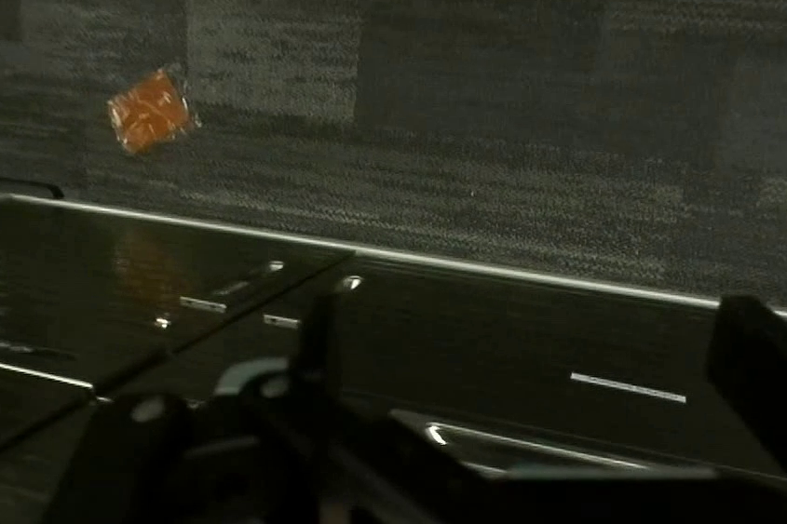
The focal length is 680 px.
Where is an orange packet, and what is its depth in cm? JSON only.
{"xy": [148, 111], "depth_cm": 124.8}
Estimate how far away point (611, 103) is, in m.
1.07
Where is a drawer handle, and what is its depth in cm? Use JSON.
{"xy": [530, 450], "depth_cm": 47.0}
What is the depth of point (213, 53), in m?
1.19
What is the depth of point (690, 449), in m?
0.49
